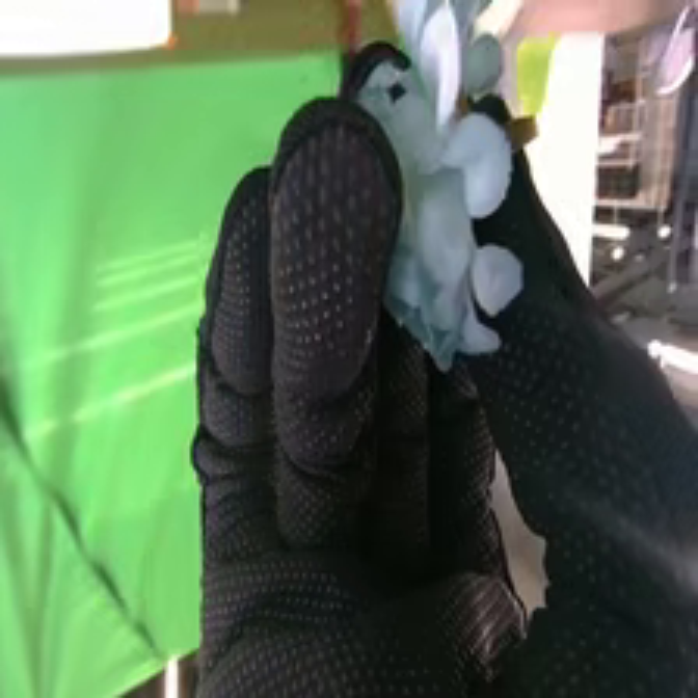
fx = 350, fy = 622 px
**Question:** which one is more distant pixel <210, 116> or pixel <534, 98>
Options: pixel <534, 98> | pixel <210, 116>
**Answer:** pixel <534, 98>

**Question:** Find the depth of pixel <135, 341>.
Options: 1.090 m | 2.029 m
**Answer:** 1.090 m

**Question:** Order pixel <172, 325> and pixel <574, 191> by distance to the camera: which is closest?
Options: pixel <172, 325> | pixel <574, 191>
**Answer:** pixel <172, 325>

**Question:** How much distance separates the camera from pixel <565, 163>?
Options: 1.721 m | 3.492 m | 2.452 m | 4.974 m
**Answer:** 2.452 m

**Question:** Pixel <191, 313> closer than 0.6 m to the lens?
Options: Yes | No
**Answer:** No

